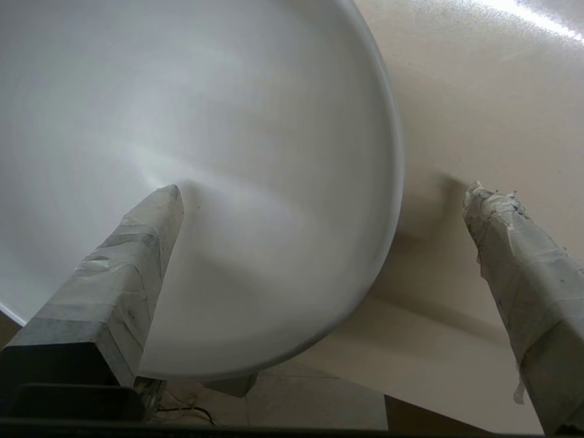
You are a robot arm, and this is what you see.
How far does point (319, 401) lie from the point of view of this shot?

4.9 ft.

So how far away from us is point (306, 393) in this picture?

4.8 ft.

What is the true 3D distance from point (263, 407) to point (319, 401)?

0.7 ft.

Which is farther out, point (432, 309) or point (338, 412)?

Point (338, 412).

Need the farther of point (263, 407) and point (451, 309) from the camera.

Point (263, 407).

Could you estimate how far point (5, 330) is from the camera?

4.7 ft.

